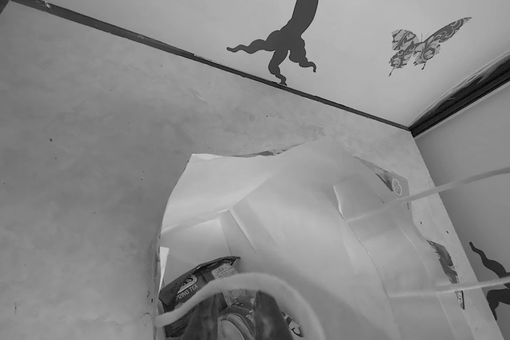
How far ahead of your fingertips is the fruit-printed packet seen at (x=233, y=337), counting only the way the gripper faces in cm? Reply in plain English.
The forward offset of the fruit-printed packet seen at (x=233, y=337) from the gripper's fingertips along the tool axis is 8.7 cm.
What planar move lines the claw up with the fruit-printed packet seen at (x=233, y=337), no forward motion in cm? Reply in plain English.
Before approaching the fruit-printed packet seen at (x=233, y=337), the arm must first move 0.0 cm to the right and 16.6 cm down.
